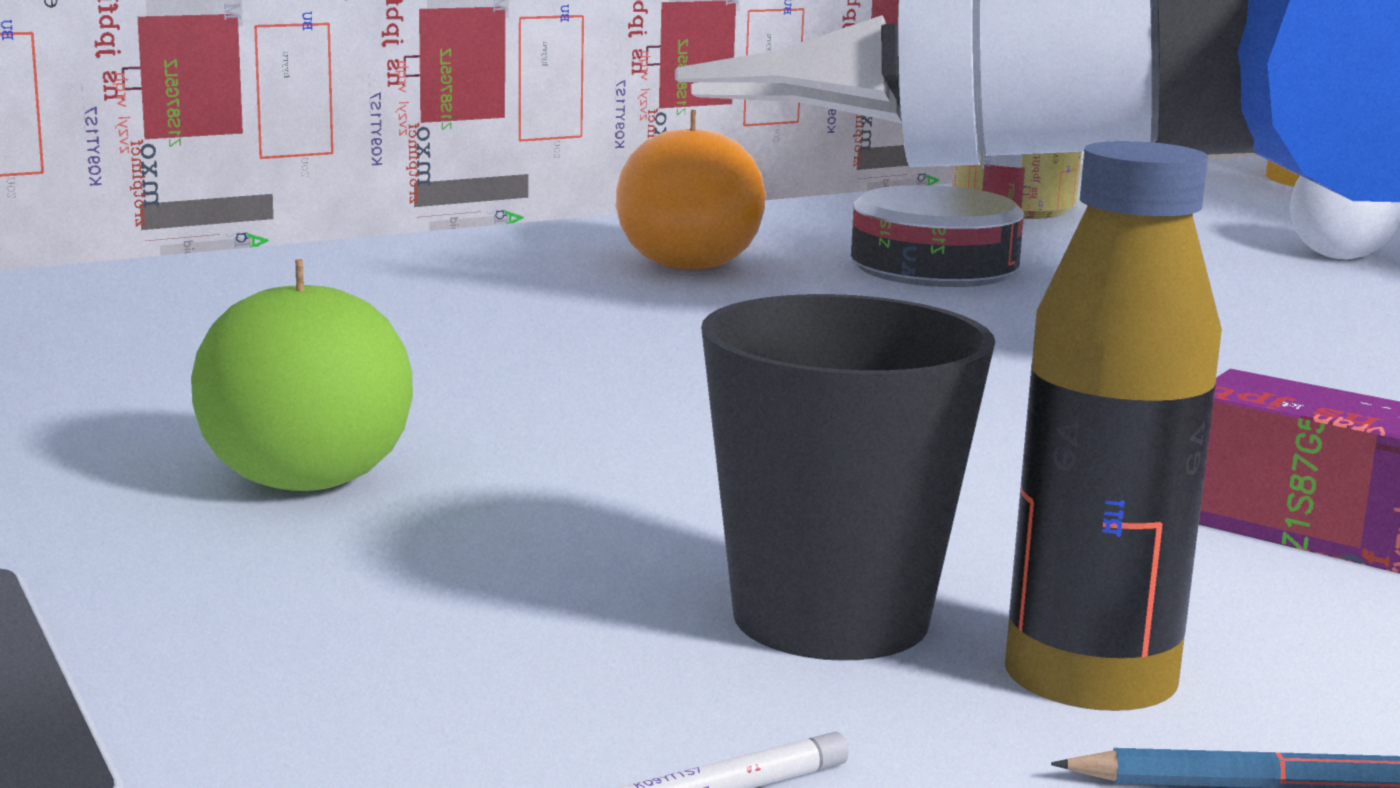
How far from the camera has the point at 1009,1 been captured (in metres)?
0.72

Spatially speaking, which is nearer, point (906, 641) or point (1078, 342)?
point (1078, 342)

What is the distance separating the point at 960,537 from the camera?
0.59m

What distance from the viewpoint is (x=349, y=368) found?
0.58 metres

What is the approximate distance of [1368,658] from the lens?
1.696 feet

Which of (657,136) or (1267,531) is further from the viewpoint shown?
(657,136)

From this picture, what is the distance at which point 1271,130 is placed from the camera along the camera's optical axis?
68.2 centimetres

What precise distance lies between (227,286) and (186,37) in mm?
332

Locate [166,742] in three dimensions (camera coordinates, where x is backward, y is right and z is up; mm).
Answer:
(-450, -129, -84)

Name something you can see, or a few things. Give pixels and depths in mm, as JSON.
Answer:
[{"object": "cup", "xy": [840, 463], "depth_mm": 479}]

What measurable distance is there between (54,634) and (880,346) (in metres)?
0.24

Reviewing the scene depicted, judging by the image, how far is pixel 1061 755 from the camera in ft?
1.50

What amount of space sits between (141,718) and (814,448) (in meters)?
0.18

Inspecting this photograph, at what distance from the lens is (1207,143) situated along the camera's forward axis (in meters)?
0.72

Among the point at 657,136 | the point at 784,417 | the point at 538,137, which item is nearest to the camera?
the point at 784,417

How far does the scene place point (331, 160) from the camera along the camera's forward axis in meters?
1.20

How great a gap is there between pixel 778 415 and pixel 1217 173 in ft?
2.71

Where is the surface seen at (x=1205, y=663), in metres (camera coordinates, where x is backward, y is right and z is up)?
(-0.511, 0.139, -0.074)
